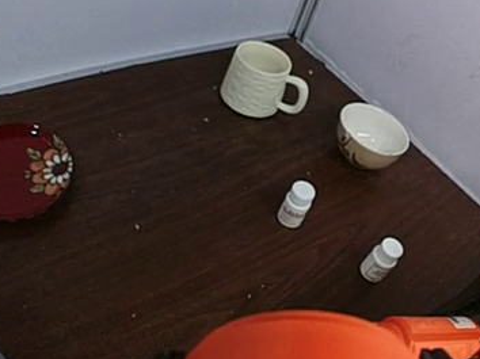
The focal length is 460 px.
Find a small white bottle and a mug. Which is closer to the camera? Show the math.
Small white bottle: at (387, 251), depth ~ 52.8 cm
Mug: at (258, 77), depth ~ 67.2 cm
Depths: 52.8 < 67.2
Answer: small white bottle
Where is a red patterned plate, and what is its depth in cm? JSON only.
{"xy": [10, 172], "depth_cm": 47.7}
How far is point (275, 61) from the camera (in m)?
0.725
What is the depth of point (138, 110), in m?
0.646
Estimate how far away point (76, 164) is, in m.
0.535
